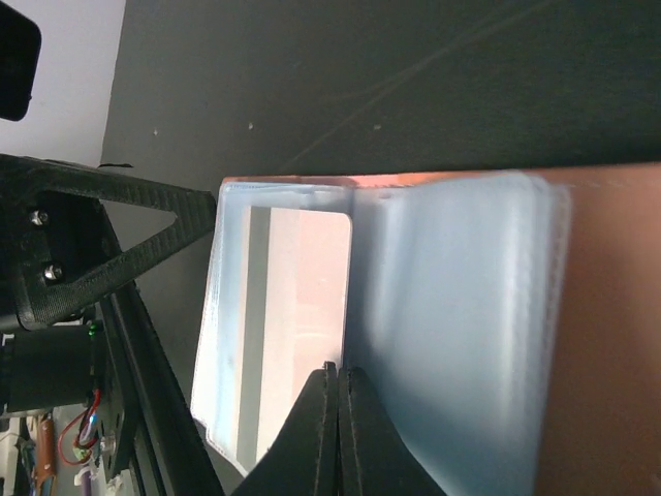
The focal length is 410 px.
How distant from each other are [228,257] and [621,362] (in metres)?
0.120

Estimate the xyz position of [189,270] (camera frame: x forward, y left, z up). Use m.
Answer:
(0.215, 0.073, -0.011)

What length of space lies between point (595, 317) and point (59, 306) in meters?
0.171

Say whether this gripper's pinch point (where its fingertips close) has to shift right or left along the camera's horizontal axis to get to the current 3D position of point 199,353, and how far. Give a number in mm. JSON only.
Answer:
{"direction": "left", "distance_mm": 54}

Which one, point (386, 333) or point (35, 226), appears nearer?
point (386, 333)

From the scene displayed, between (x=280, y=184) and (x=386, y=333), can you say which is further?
(x=280, y=184)

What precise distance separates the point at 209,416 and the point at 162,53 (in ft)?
0.877

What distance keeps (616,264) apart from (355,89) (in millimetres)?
81

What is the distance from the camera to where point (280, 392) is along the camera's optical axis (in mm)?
121

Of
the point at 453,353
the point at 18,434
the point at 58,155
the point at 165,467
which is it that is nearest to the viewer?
the point at 453,353

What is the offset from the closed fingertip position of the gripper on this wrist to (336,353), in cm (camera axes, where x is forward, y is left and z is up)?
(0.8, 0.0, 0.7)

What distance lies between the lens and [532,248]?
0.230ft

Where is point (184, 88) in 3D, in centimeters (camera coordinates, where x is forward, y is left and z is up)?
(24.9, 8.8, 10.0)

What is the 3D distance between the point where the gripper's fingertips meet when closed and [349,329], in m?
0.016

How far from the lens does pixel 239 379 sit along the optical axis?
0.140 metres

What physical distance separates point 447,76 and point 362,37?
3.8 cm

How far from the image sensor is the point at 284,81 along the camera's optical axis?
149 mm

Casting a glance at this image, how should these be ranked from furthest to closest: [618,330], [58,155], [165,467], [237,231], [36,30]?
[58,155] → [165,467] → [36,30] → [237,231] → [618,330]

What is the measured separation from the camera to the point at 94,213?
0.181 meters

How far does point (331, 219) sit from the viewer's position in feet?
0.347

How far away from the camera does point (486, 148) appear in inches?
3.21

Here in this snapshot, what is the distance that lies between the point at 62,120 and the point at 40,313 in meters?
0.473

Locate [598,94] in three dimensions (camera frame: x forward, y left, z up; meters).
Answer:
(0.066, -0.045, 0.026)

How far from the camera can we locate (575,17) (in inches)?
2.74

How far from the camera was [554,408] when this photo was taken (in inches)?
2.68

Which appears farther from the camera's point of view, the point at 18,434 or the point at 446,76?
the point at 18,434

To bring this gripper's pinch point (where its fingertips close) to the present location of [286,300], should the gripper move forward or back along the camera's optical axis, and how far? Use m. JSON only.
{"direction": "forward", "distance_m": 0.025}
